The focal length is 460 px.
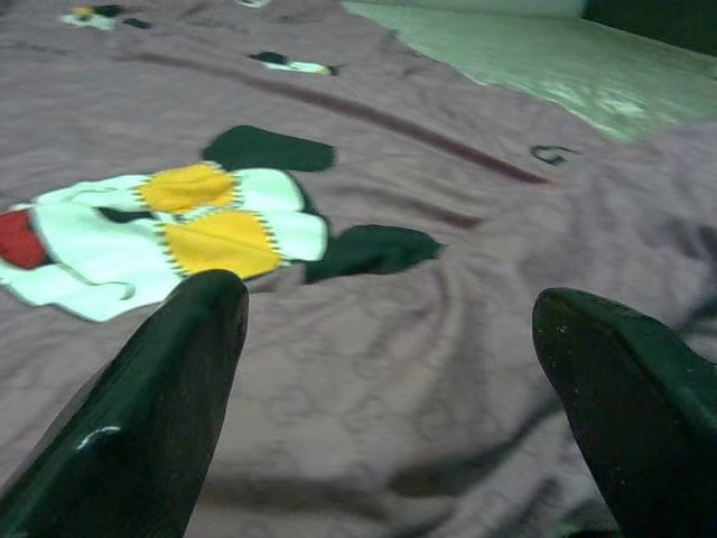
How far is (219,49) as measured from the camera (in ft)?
2.037

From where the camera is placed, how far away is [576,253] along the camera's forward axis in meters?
0.223

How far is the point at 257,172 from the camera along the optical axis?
336 millimetres

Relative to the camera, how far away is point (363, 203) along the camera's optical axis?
32.0 centimetres

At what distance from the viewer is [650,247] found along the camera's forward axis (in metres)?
0.245

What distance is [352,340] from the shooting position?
16.7 cm

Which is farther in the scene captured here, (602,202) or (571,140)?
(571,140)

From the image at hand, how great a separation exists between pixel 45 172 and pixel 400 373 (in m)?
0.302

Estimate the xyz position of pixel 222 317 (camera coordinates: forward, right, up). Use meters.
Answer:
(0.087, -0.026, -0.009)

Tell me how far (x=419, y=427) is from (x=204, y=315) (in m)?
0.109

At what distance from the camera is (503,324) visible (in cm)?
18.8

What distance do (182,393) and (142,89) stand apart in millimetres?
496

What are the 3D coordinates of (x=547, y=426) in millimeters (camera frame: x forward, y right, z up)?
(189, 77, -65)

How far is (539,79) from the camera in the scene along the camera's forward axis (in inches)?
33.29

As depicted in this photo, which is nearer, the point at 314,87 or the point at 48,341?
the point at 48,341

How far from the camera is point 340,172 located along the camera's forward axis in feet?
1.151

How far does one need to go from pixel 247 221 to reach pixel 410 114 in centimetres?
26.8

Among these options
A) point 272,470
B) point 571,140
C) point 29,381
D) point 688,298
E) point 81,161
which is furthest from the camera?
point 571,140

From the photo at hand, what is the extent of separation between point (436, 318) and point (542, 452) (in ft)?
0.239

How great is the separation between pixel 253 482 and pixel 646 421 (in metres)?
0.110

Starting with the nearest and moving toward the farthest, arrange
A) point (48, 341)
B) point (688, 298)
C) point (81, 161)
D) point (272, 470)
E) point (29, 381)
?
point (272, 470) → point (29, 381) → point (48, 341) → point (688, 298) → point (81, 161)

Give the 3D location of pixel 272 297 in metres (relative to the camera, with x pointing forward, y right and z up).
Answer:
(0.204, -0.039, -0.013)
